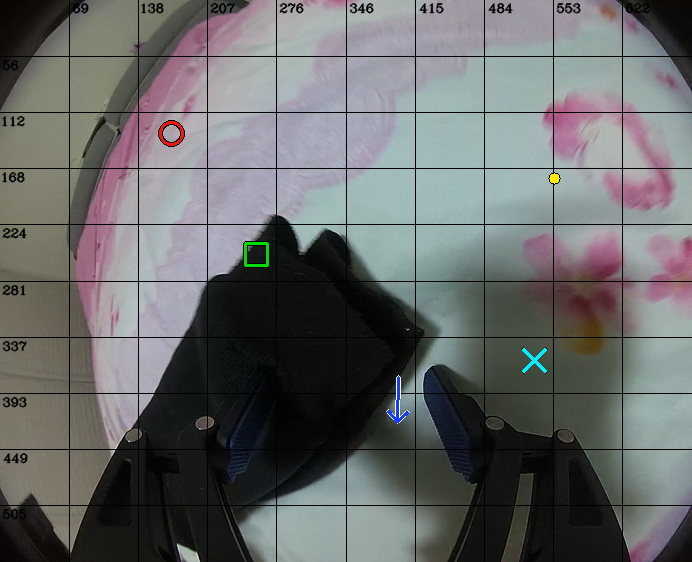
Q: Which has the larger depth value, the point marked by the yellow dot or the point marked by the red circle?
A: Between the point marked by the yellow dot and the point marked by the red circle, the object deeper in the scene is the point marked by the red circle.
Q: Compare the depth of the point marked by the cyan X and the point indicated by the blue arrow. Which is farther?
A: As for the point marked by the cyan X and the point indicated by the blue arrow, the farther away is the point indicated by the blue arrow.
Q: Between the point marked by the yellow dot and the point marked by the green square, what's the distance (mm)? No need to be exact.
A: The straight-line distance between the point marked by the yellow dot and the point marked by the green square is 135 mm.
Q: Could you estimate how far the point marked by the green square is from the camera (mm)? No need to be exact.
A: In this image, the depth of the point marked by the green square is roughly 117 mm.
